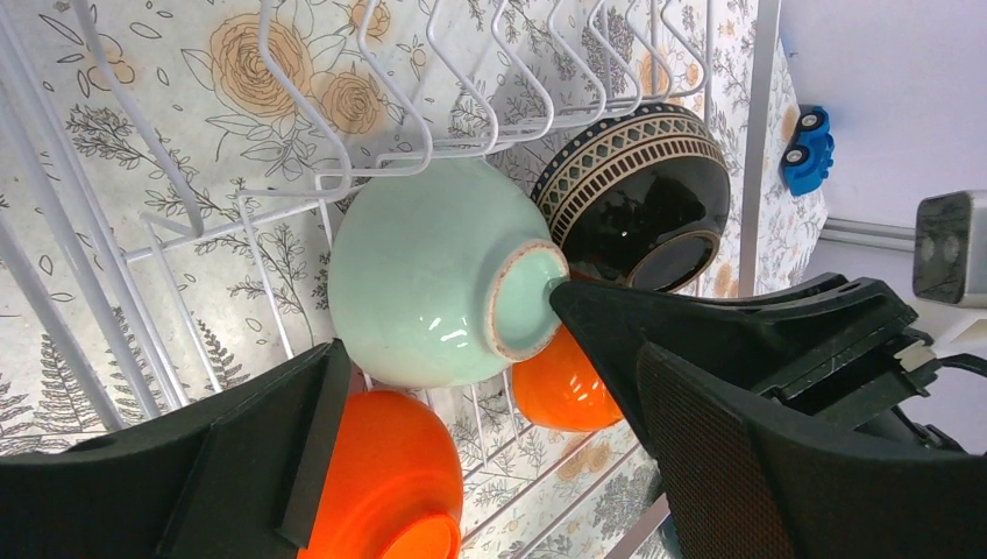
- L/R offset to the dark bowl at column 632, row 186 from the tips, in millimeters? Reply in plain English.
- Compared with the fingertips, the dark bowl at column 632, row 186 sits off to the side by 65 mm right.
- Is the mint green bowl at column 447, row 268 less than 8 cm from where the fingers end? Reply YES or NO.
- YES
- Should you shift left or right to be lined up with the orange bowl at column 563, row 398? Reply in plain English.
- The orange bowl at column 563, row 398 is positioned to the gripper's right.
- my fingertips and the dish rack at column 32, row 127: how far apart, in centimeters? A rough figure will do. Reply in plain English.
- Right now, the dish rack at column 32, row 127 is 17 cm from the gripper tips.
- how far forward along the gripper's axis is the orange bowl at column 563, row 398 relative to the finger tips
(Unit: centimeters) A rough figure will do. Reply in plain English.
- The fingertips would draw even with the orange bowl at column 563, row 398 after a forward move of 5 cm.
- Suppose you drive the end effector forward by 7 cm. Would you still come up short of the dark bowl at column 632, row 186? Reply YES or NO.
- YES
